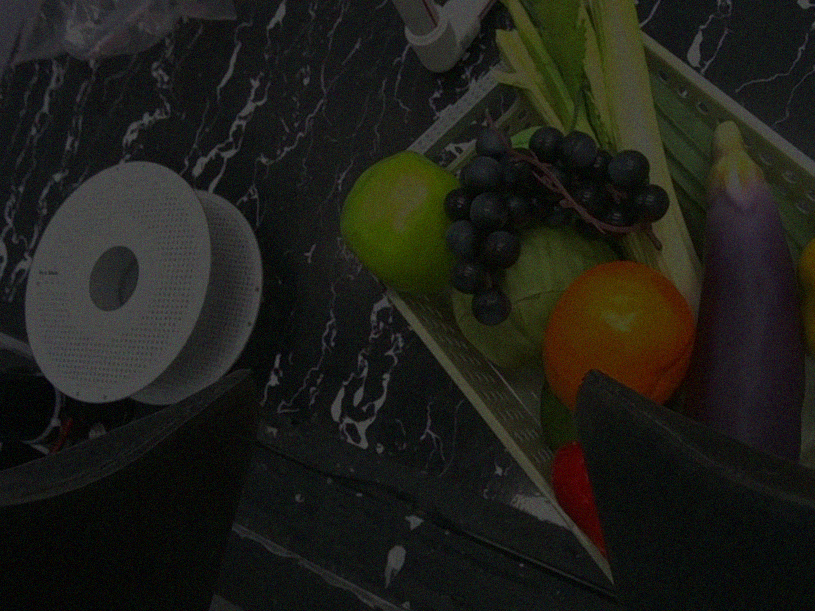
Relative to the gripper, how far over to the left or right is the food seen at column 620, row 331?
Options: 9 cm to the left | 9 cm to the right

9 cm to the right

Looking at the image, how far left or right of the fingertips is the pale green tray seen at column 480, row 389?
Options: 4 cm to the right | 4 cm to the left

4 cm to the right

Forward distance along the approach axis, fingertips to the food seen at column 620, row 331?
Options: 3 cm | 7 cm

7 cm

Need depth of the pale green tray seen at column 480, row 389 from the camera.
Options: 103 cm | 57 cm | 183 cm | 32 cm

32 cm

